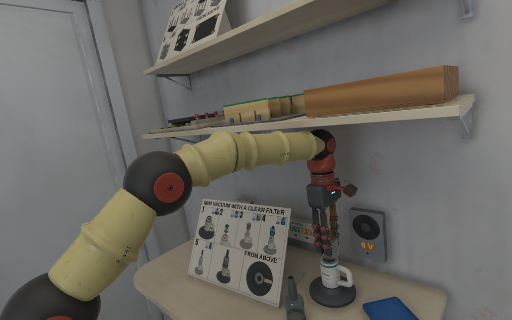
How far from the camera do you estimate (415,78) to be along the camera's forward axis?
49.6 cm

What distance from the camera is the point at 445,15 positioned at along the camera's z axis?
2.099 ft

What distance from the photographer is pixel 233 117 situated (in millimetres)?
847

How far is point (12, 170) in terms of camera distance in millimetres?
1122

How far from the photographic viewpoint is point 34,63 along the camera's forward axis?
116.7 centimetres

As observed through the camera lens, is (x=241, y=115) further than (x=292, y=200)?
No

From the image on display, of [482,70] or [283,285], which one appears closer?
[482,70]

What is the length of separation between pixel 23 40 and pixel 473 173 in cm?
170.1

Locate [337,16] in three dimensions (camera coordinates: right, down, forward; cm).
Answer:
(23.2, -40.8, 75.9)

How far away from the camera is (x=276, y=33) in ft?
2.761

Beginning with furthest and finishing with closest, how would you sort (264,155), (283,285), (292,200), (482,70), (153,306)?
(153,306), (292,200), (283,285), (482,70), (264,155)

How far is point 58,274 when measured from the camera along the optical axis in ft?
1.172

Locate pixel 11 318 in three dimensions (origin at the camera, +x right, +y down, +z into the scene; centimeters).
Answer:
(-29.8, 19.3, 32.5)

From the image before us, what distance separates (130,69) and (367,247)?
4.703ft

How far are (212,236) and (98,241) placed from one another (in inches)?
27.39

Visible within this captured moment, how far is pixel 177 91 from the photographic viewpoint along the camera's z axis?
4.788 ft

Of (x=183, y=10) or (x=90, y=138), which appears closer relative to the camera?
(x=183, y=10)

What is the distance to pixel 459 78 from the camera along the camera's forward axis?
65.0 centimetres

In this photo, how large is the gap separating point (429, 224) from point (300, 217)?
17.86 inches

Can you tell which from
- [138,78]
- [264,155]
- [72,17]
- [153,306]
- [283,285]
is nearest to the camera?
[264,155]

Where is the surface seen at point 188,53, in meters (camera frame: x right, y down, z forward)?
(-0.242, -0.382, 0.956)

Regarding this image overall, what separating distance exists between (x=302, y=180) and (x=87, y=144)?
1.066 meters

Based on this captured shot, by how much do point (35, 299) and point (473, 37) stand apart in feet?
3.108
